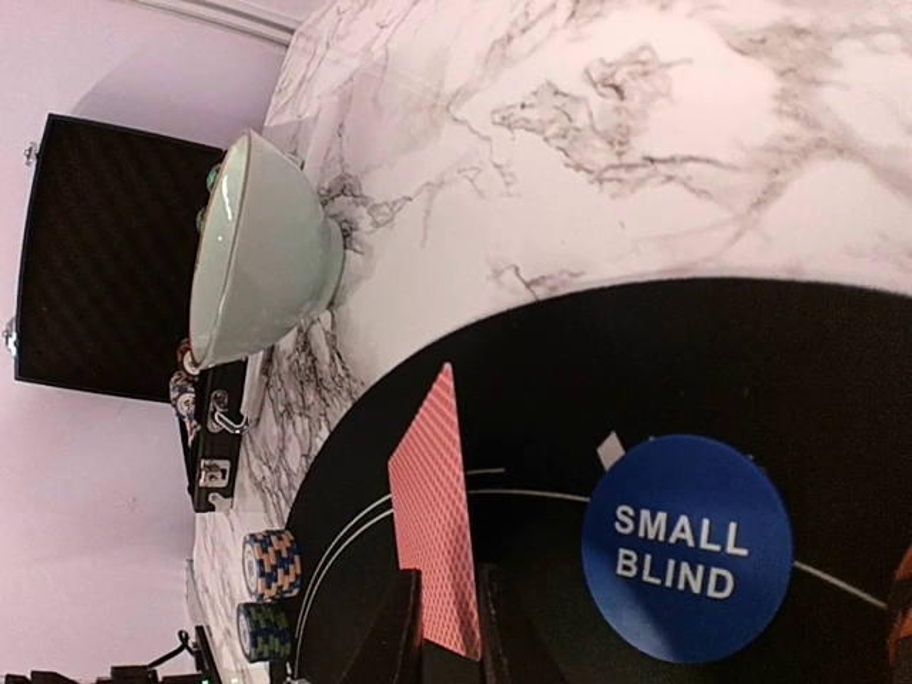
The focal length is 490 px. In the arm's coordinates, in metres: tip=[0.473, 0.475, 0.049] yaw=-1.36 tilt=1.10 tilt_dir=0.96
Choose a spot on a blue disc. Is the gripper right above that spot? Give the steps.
Blue disc: pixel (688, 555)
Going straight down, the gripper lands at: (555, 563)
Gap right in the image ≈ 0.039 m
Gap up in the image ≈ 0.005 m
Image right, in the arm's axes = (cos(yaw), sin(yaw)) = (cos(-1.36), sin(-1.36)) = (0.209, -0.978)
Image up, in the arm's axes = (-sin(yaw), cos(yaw)) = (0.978, 0.209)
Move = gap right × image right + gap up × image up = 0.039 × (0.209, -0.978) + 0.005 × (0.978, 0.209) = (0.013, -0.037) m
New position = tip + move = (0.473, 0.475) + (0.013, -0.037) = (0.486, 0.438) m
Distance to move = √(0.013² + (-0.037)²) = 0.039 m
Lined up (within 0.02 m)? 0.039 ≥ 0.02, so no
